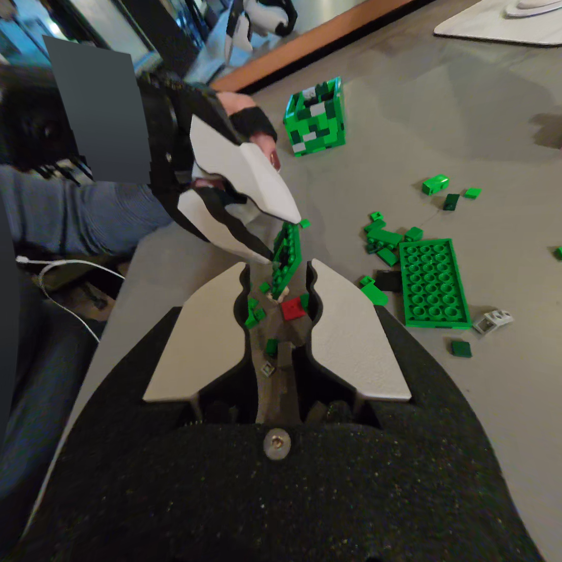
Looking through the camera, pixel [445, 44] is about 336 millimeters away.
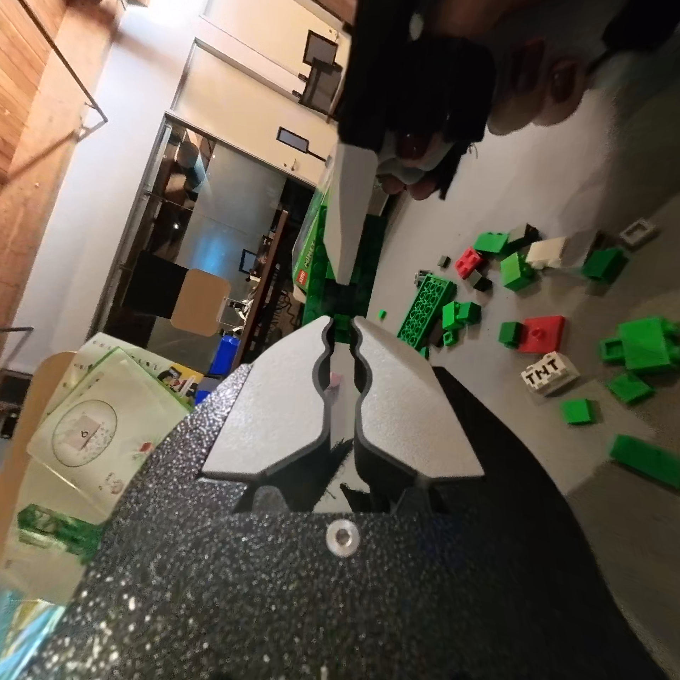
Looking through the camera, pixel [630, 109] is about 122 millimeters away.
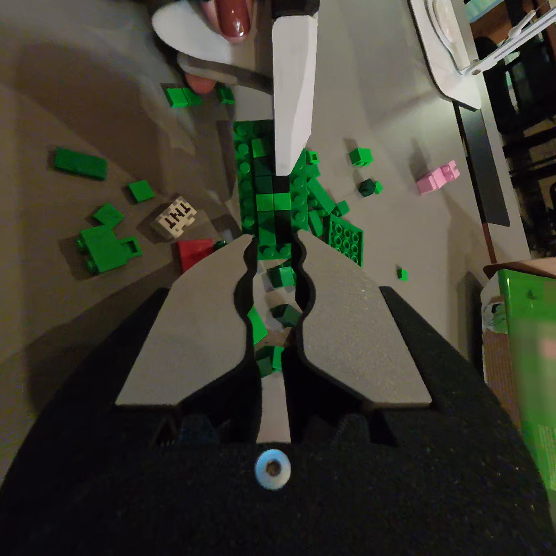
Looking through the camera, pixel [194, 19] is about 106 millimeters away.
